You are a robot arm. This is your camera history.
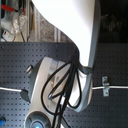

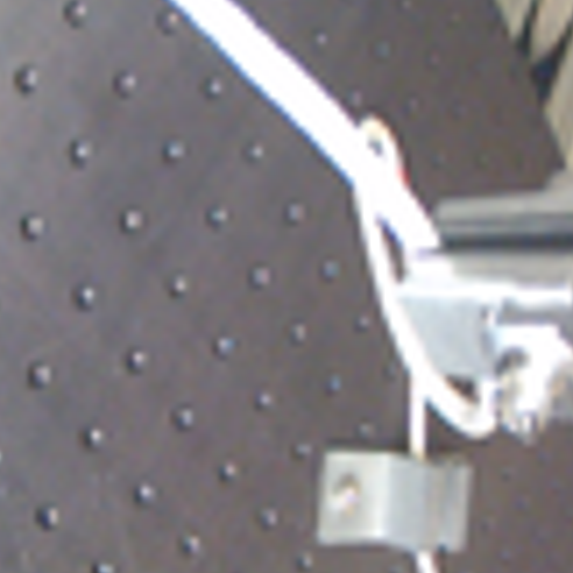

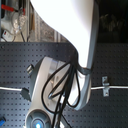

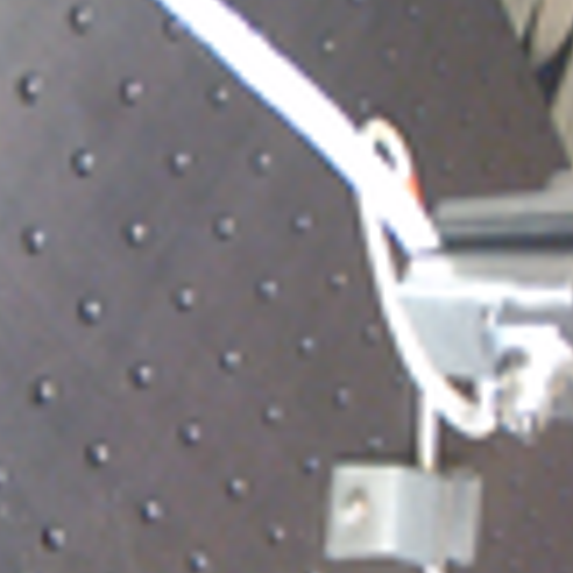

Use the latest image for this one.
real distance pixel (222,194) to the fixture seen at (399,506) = 13 centimeters
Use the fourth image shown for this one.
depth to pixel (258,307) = 27 centimeters
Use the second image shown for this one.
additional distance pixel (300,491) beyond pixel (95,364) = 5 centimeters
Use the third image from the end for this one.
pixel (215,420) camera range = 27 centimeters
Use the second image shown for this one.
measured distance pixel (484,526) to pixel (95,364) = 22 centimeters
